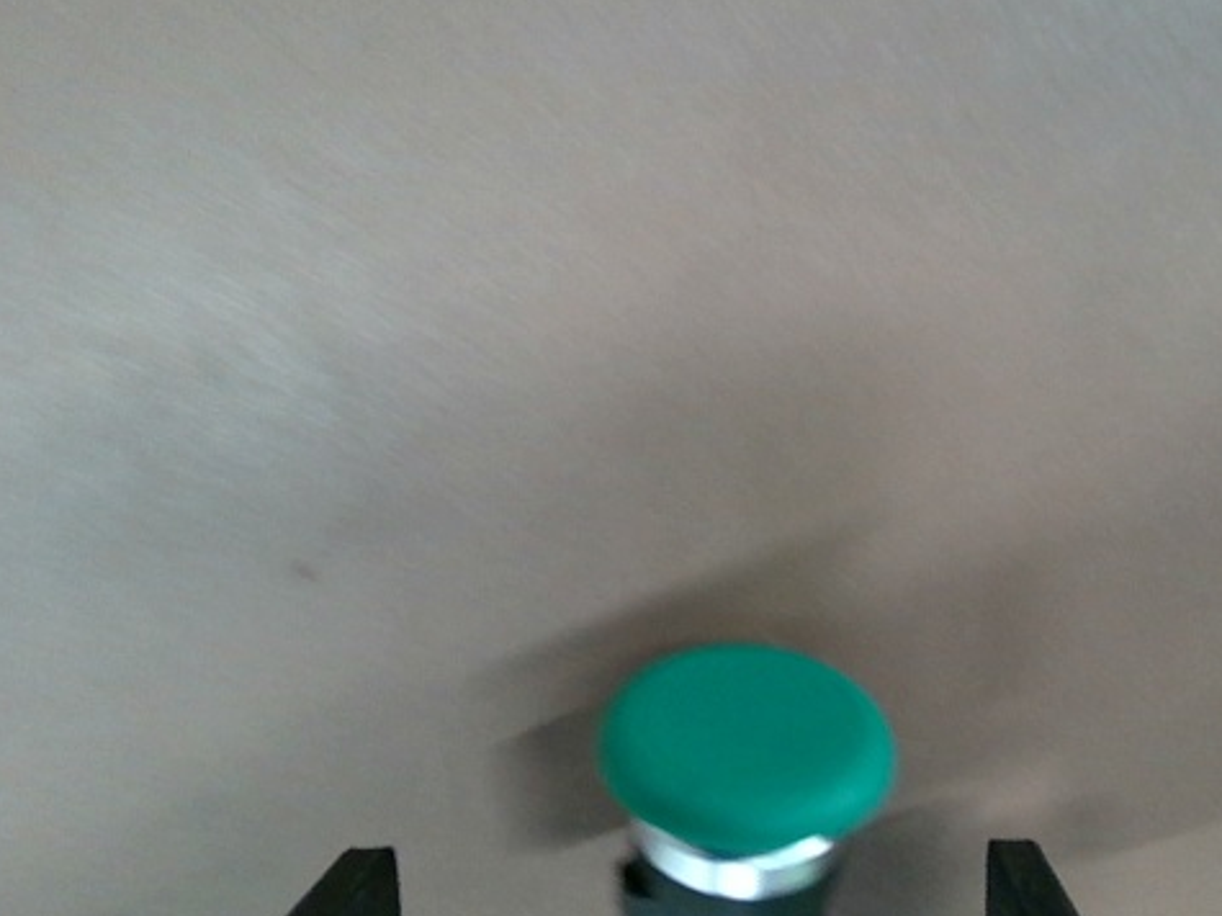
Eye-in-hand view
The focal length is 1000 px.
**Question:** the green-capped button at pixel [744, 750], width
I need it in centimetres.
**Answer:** 3.8 centimetres

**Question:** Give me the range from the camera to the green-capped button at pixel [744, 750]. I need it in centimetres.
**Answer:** 12.6 centimetres

